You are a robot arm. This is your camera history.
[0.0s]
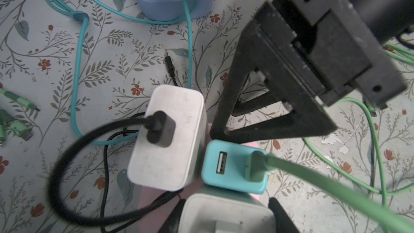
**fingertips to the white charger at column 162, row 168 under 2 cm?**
no

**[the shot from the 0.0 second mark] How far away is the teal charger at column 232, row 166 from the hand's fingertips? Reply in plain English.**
Straight-line range from the fingertips to the teal charger at column 232, row 166: 2.3 cm.

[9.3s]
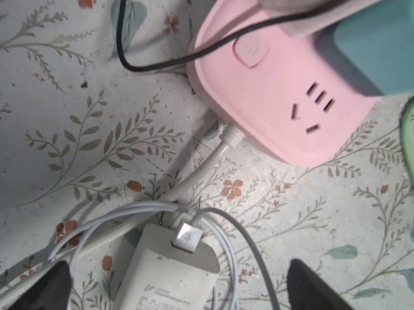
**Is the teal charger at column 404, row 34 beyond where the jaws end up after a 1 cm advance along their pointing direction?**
yes

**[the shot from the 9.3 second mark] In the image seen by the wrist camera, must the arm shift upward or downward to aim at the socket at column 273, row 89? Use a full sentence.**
To be aimed dead at the socket at column 273, row 89, I should move in my camera view up.

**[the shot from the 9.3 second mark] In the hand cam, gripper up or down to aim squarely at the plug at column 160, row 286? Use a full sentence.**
In the camera picture, the vertical way to aim at the plug at column 160, row 286 is down.

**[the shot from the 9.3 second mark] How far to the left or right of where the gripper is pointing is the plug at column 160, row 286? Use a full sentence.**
Seen from the wrist camera, the plug at column 160, row 286 is offset from the fingertips by 0.8 cm to the left.

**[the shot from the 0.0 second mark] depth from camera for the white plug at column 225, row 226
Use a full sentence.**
The white plug at column 225, row 226 appears at a camera distance of 7.0 cm.

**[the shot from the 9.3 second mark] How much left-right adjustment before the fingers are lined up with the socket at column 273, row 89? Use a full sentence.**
I need to move sideways to line up with the socket at column 273, row 89, and the move is 5.0 cm to the right.

